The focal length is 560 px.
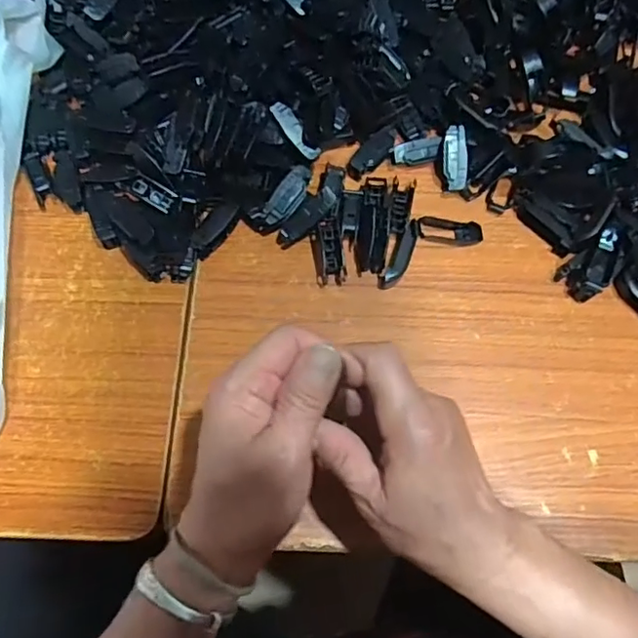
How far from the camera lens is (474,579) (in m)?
0.272

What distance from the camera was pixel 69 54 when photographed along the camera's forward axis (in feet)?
1.448

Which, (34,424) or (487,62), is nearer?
(34,424)

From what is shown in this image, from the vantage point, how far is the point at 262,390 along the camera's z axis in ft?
0.889

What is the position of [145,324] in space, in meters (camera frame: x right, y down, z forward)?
(-0.124, 0.004, 0.401)

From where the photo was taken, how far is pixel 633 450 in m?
0.375

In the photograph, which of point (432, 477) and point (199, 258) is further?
point (199, 258)

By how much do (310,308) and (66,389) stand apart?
0.580 feet

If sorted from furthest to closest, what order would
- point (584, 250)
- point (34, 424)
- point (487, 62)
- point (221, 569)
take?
point (487, 62)
point (584, 250)
point (34, 424)
point (221, 569)

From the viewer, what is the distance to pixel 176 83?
41.5 centimetres

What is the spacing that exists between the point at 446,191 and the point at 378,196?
5.8 cm

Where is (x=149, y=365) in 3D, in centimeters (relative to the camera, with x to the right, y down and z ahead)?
(-11.7, 3.2, 39.0)

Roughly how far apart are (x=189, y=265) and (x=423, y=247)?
0.569 ft

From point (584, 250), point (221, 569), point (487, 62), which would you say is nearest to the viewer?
point (221, 569)

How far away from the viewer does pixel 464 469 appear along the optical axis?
0.276 m

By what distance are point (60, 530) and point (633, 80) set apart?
1.793 ft

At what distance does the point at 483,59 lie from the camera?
1.494ft

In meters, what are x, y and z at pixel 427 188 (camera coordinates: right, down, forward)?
(0.086, -0.103, 0.444)

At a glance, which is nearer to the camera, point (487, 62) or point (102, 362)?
point (102, 362)

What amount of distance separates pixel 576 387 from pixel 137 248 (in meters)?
0.321

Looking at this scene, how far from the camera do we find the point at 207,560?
25.2 centimetres

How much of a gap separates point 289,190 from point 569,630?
1.023 ft

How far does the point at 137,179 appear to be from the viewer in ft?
1.360
